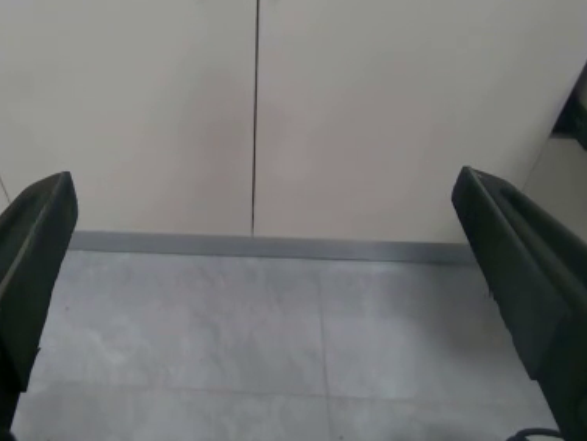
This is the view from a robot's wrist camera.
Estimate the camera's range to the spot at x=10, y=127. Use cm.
69.4
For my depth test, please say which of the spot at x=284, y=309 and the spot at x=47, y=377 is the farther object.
spot at x=284, y=309
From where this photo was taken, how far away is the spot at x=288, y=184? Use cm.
80.9
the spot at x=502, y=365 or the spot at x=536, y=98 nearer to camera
spot at x=536, y=98
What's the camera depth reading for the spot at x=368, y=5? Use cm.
61.0
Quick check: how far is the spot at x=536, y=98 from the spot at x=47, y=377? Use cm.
83.5
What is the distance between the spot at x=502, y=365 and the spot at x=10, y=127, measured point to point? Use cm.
86.1
